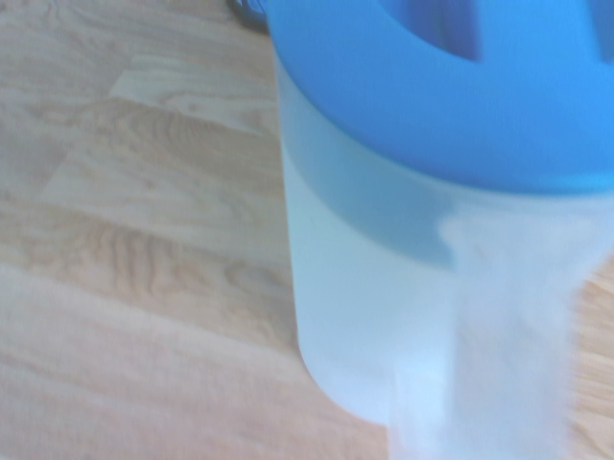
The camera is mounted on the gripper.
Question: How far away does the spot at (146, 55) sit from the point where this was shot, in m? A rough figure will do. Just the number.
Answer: 0.45

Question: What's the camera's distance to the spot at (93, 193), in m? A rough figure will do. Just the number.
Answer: 0.38

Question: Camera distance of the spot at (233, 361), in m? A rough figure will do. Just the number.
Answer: 0.33

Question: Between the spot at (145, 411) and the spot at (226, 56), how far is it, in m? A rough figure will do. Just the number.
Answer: 0.27

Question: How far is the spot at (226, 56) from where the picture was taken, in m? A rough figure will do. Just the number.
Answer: 0.45

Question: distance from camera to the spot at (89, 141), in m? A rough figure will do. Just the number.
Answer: 0.40

